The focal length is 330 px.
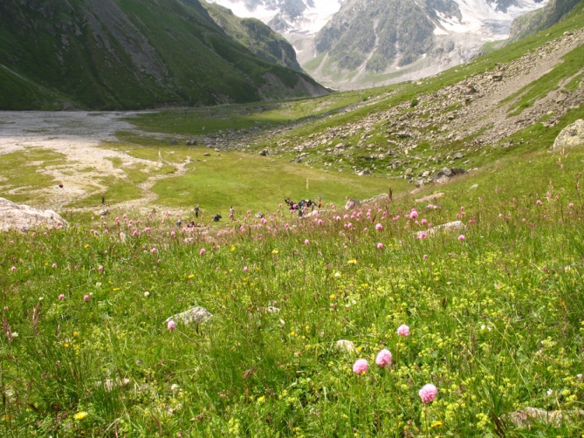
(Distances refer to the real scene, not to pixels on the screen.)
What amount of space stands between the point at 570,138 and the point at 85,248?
49.0m

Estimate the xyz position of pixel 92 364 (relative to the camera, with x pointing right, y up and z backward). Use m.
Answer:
(-2.22, -1.62, -3.68)

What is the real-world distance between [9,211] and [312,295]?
1890cm

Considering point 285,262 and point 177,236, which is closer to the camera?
point 285,262

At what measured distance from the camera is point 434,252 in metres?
5.80

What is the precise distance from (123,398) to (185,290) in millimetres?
3180

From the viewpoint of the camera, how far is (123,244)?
29.0ft

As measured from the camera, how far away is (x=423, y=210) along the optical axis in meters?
16.8

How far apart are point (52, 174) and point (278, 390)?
62.9 meters

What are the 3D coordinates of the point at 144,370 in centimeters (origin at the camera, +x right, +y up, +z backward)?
(-168, -173, -377)

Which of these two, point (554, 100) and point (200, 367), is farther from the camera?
point (554, 100)

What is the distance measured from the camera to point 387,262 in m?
5.71

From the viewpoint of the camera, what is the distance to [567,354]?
9.54 ft

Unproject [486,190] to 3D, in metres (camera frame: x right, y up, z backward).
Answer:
(11.91, 1.74, -20.20)

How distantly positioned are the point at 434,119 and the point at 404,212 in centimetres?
7258

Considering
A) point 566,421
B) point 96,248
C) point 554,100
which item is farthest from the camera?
point 554,100

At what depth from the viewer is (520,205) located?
9.46 meters

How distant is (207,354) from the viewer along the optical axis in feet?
12.1

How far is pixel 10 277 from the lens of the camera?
6895 millimetres

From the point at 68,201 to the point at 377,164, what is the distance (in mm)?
52109

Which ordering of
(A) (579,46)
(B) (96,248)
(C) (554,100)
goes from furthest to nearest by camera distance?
(A) (579,46), (C) (554,100), (B) (96,248)

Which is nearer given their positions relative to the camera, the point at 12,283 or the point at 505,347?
the point at 505,347

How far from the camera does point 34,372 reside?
11.6ft
